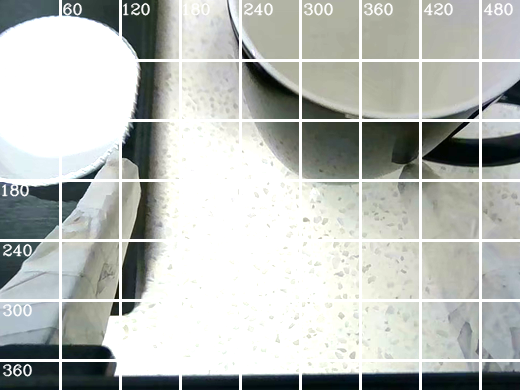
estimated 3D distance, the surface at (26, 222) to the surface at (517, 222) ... 22.9 cm
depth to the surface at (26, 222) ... 16.6 cm
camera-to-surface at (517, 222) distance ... 15.9 cm
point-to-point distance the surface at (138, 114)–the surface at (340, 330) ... 13.9 cm
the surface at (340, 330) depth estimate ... 15.0 cm
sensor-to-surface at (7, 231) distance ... 16.5 cm
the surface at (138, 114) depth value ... 17.4 cm
